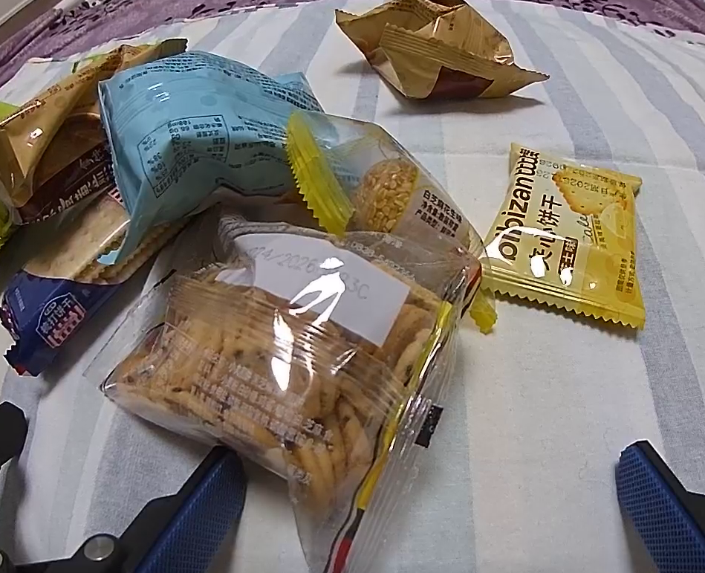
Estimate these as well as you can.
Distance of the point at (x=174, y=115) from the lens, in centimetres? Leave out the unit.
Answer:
11.8
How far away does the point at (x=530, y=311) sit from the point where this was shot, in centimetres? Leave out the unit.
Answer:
12.8
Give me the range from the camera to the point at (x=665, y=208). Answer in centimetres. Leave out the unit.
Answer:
14.8
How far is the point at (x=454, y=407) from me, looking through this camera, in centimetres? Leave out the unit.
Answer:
11.3
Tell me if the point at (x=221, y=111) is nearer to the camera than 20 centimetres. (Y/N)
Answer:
Y
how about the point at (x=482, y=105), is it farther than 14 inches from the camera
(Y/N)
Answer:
N
